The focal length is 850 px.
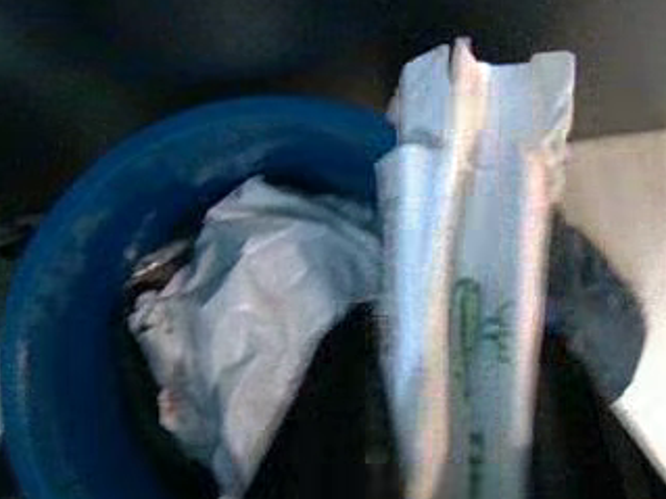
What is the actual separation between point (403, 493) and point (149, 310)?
0.484m

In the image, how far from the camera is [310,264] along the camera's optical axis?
0.529m

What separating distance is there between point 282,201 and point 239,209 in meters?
0.030

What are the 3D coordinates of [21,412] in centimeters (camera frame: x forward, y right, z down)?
(44.9, -16.1, 8.4)

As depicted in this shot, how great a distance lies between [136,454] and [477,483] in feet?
1.626

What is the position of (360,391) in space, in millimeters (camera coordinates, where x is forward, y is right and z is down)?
(85, 3, 14)

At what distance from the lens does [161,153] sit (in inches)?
18.99

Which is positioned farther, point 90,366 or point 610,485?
point 90,366

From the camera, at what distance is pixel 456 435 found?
0.082 meters

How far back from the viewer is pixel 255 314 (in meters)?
0.537

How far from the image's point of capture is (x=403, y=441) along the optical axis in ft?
0.267

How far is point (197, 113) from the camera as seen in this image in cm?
47.1

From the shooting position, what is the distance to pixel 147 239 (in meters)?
0.548

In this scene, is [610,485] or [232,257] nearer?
[610,485]

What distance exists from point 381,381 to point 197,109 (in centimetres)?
40.7

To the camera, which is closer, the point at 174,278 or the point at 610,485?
the point at 610,485

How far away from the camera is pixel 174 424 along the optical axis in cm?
55.1

